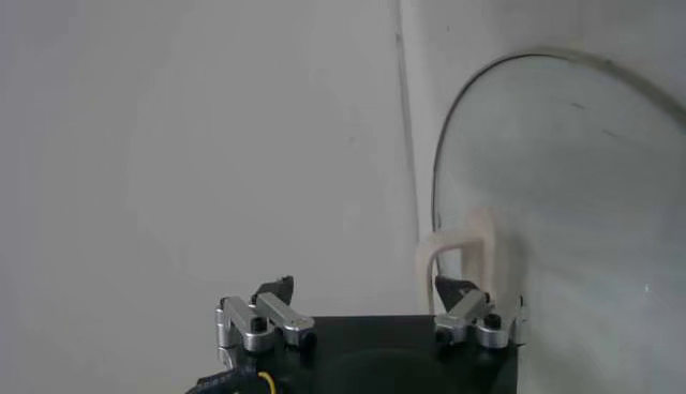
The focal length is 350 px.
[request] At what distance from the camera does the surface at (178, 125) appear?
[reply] 38.9 cm
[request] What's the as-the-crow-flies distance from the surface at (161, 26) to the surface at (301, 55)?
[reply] 14.8 cm
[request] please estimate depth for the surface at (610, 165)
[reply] 15.1 cm
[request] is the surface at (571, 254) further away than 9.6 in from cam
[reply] no
